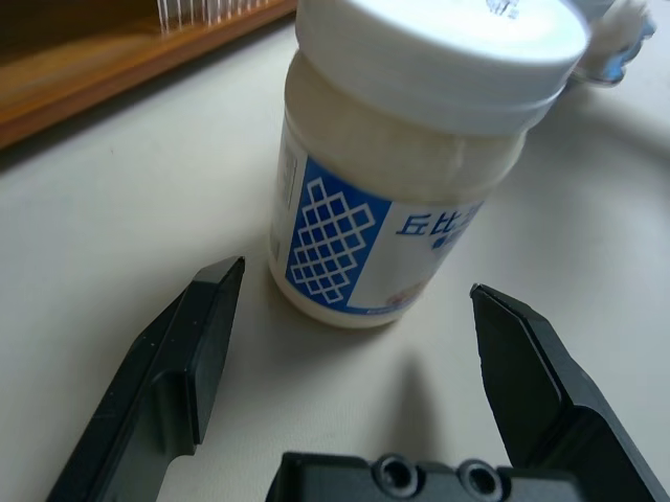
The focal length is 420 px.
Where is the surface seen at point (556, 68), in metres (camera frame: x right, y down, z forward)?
(0.037, -0.031, 0.068)

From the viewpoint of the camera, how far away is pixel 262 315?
130 mm

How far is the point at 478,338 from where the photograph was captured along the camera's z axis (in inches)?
4.13

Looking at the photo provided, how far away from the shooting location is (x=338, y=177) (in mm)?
85

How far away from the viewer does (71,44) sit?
187mm

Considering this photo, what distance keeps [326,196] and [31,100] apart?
0.136 meters

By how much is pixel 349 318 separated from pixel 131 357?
6.4 cm

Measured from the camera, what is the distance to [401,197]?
8.4 cm

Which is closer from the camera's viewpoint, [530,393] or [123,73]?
[530,393]

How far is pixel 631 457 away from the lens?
0.206ft

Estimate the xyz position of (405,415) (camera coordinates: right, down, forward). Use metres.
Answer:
(0.020, 0.047, 0.117)

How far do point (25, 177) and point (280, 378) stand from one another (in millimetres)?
127

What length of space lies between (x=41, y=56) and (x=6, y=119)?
0.054m

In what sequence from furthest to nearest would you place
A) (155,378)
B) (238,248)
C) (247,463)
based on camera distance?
(238,248) → (247,463) → (155,378)

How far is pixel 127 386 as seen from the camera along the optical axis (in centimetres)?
6.4

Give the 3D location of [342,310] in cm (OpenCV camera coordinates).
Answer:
(0.2, 1.6, 11.7)

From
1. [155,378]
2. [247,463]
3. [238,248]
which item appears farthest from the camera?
[238,248]

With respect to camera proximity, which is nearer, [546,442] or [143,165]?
[546,442]

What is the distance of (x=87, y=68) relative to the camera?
0.173 meters

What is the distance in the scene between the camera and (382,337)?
0.131 meters

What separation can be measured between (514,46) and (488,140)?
1.8cm

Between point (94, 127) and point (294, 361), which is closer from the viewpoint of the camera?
point (294, 361)
